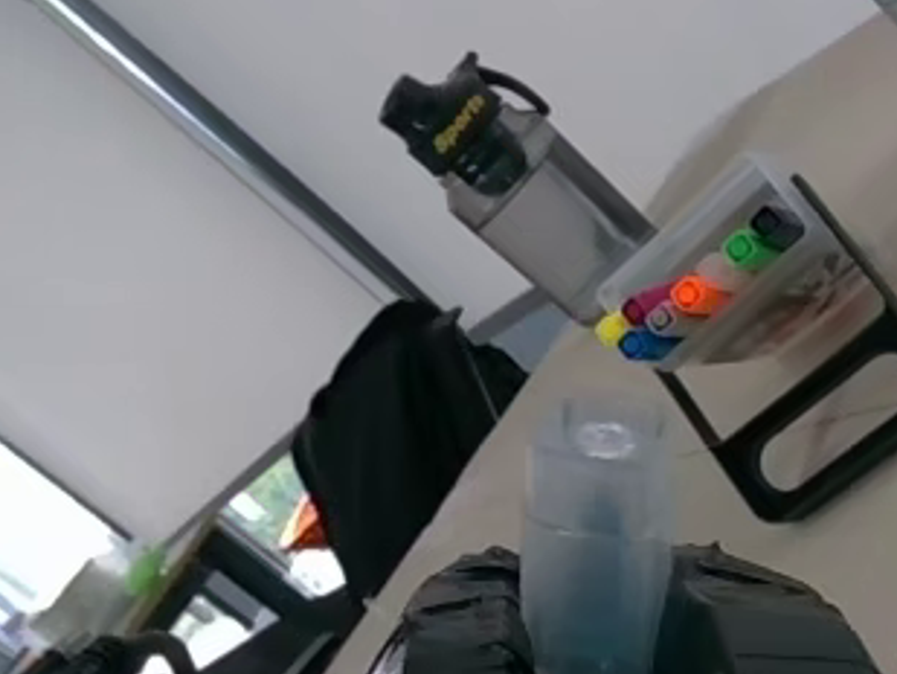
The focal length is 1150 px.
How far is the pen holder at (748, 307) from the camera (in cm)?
37.4
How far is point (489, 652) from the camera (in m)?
0.075
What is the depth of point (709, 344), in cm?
39.0
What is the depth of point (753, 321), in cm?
39.0
